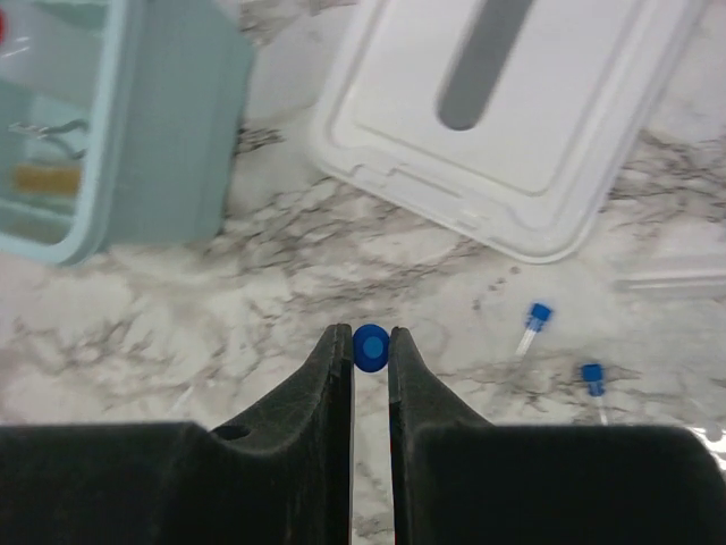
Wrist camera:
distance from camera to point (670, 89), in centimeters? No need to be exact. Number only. 29
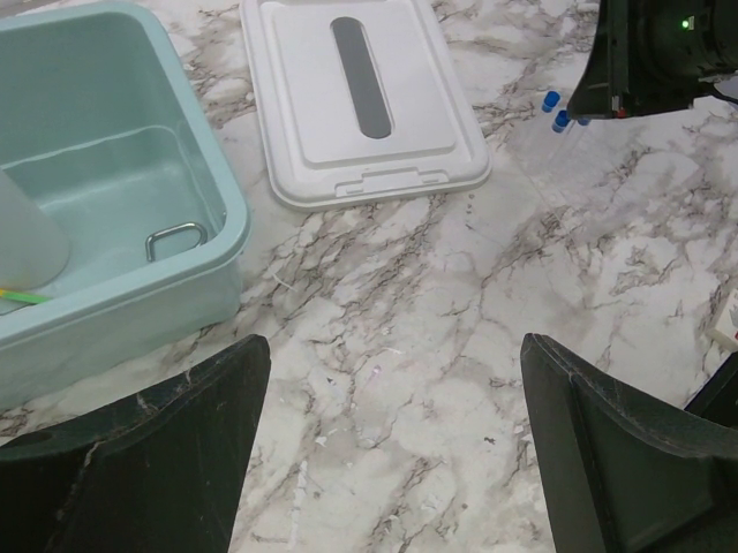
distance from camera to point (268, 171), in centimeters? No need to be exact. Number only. 47
